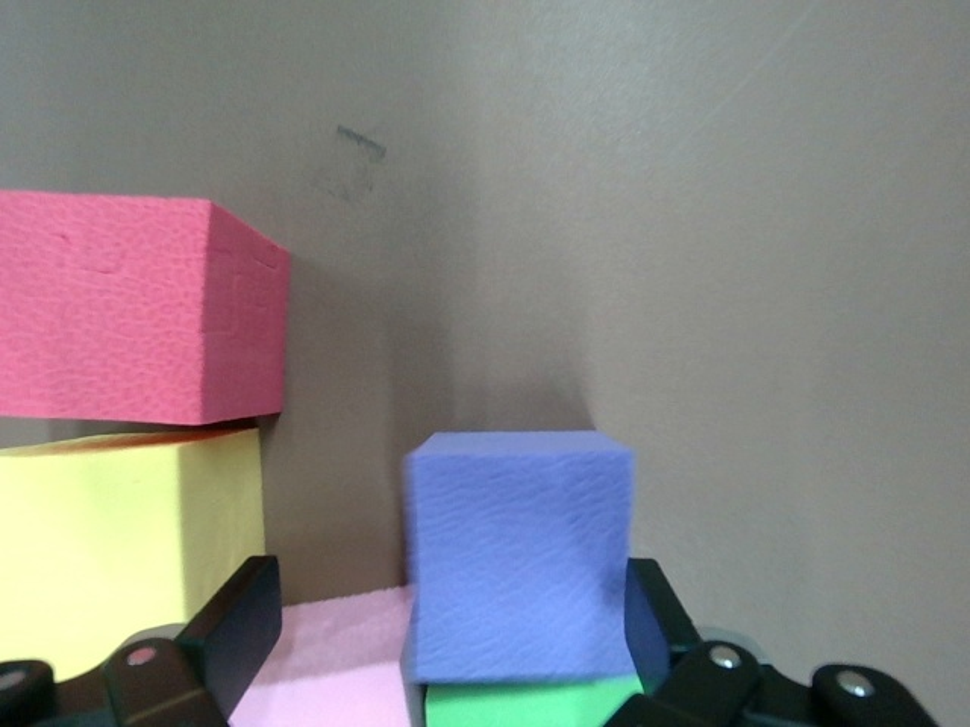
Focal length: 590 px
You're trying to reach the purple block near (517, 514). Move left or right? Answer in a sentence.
Relative to my fingers, the purple block near (517, 514) is on my right.
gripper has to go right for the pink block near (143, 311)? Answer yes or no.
No.
